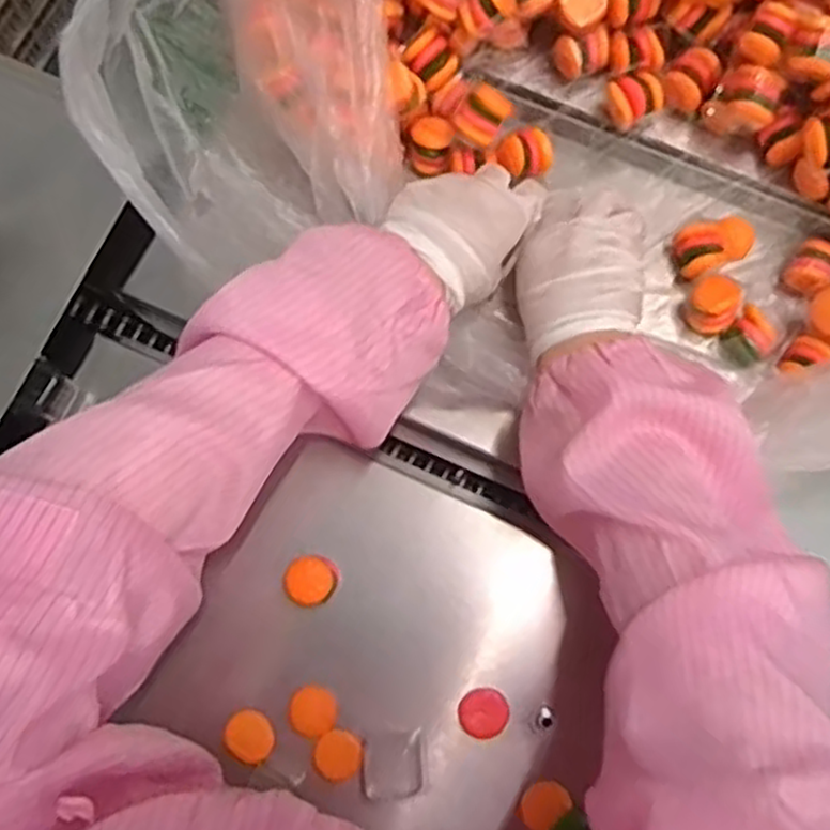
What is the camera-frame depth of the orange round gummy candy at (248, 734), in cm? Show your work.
Opposite edges: (248, 708), (248, 765)
Real size parallel to the image plane ≈ 3.4 cm
Apparent size = 765 − 708 = 57 px
Focal length ≈ 810 px
Depth = focal length × real size / apparent size = 810 × 3.4 / 57 = 48.3 cm
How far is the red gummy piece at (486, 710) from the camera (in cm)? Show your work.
Opposite edges: (457, 713), (509, 713)
Real size parallel to the image plane ≈ 3.2 cm
Apparent size = 509 − 457 = 52 px
Depth = focal length × real size / apparent size = 810 × 3.2 / 52 = 49.8 cm
